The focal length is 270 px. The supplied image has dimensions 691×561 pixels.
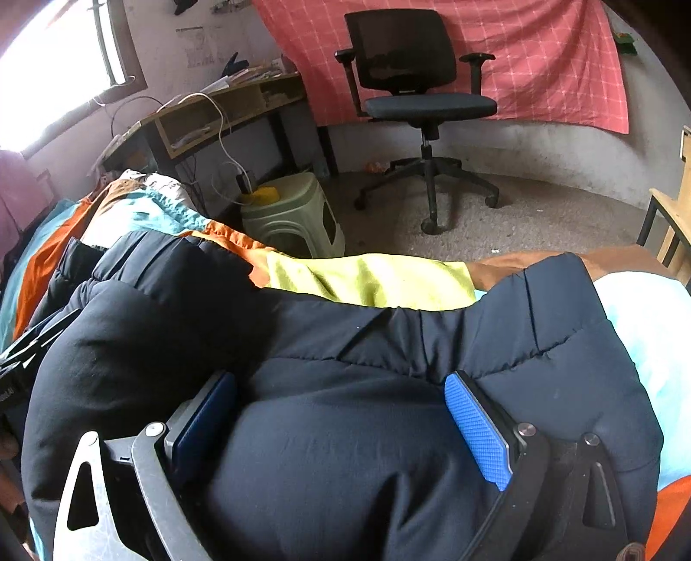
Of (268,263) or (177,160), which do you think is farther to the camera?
(177,160)

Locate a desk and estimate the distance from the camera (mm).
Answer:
(207, 121), 666 mm

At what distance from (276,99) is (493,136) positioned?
1.102 meters

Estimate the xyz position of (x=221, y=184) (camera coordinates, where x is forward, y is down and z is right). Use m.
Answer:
(1.128, -0.468, -0.588)

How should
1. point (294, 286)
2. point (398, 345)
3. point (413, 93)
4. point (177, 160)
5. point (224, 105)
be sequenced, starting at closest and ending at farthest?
point (398, 345)
point (294, 286)
point (177, 160)
point (224, 105)
point (413, 93)

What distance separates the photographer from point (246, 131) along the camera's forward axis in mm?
1238

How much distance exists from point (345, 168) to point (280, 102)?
0.673 metres

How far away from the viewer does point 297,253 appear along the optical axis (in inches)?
31.55

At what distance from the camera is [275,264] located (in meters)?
0.271

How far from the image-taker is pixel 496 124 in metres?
1.078

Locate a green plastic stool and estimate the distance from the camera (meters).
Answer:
(294, 216), 0.702 meters

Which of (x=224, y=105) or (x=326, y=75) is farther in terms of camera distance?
(x=326, y=75)

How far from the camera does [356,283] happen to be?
0.226 meters

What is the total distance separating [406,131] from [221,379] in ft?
4.954

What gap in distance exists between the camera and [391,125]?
1282 mm

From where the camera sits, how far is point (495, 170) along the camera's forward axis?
125.3 centimetres

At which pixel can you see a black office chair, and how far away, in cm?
(420, 99), 81.4 cm

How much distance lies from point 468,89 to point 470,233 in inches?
27.99

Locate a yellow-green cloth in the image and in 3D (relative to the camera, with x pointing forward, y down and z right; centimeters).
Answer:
(372, 281), at (22.8, 0.1, 2.3)

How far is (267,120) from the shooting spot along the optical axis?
1377 millimetres

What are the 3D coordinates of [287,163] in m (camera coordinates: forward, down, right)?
(1.597, -0.761, -0.372)
